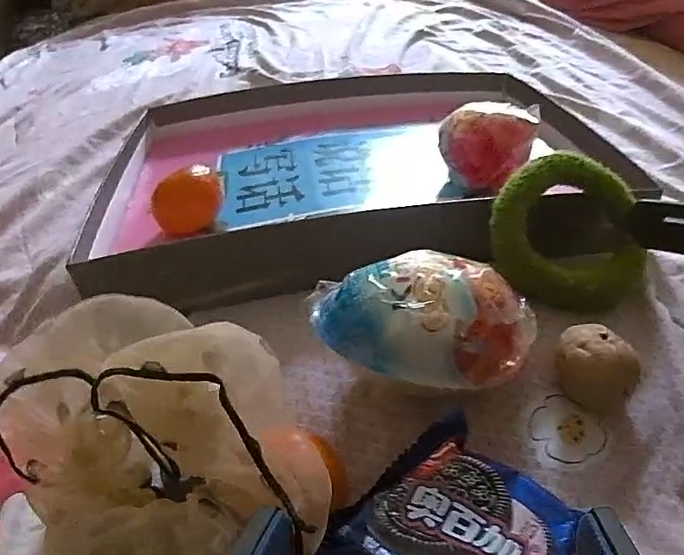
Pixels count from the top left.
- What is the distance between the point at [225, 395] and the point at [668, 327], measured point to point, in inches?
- 7 in
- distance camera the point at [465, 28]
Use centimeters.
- 66 cm
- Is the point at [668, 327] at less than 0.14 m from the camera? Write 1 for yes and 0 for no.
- 0
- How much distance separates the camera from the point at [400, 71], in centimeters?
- 52 cm
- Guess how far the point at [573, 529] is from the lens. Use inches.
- 5 in
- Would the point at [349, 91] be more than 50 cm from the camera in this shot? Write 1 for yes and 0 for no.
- 0
